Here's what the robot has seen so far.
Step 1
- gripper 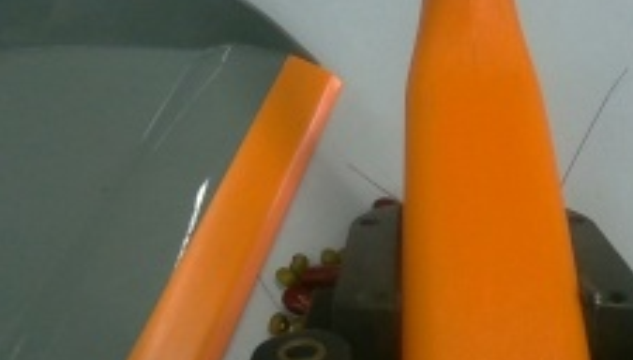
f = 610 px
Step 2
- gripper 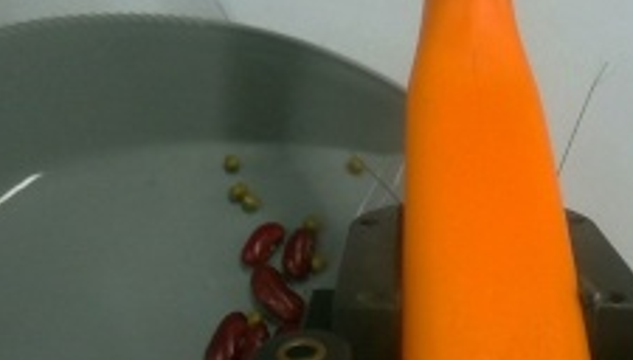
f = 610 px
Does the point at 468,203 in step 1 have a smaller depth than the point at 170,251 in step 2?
yes
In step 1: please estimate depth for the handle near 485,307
7.4 cm
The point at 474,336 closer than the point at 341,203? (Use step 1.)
yes
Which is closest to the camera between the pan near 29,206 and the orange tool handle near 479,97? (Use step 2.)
the orange tool handle
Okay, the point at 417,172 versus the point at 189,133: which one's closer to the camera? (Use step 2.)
the point at 417,172
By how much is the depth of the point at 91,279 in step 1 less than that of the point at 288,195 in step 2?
3.0 cm
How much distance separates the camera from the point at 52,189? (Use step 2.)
18.2 cm
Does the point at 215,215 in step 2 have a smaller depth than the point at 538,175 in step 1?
no
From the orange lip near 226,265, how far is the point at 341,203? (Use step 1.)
3.4 cm
